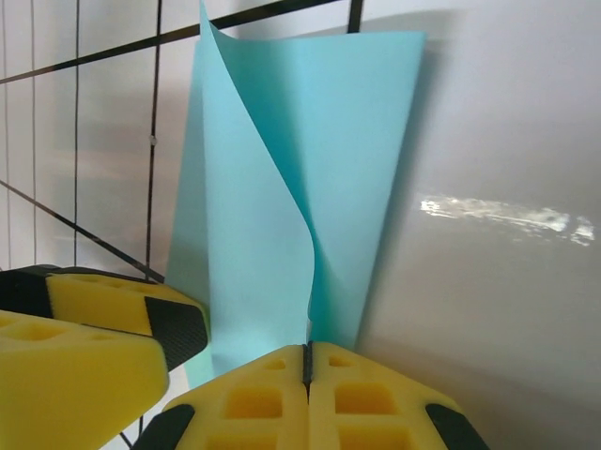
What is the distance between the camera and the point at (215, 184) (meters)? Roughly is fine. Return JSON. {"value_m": 0.12}
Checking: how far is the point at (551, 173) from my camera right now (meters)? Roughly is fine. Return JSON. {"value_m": 0.06}
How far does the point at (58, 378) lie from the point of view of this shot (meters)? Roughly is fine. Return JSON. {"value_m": 0.08}
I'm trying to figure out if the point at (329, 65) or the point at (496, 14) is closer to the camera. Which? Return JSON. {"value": "point at (496, 14)"}
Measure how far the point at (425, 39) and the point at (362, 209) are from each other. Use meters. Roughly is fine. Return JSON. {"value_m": 0.04}
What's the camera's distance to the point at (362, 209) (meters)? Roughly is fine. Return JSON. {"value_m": 0.09}
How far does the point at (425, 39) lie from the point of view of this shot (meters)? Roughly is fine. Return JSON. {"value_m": 0.08}
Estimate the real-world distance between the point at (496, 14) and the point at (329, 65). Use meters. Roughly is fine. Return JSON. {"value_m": 0.04}
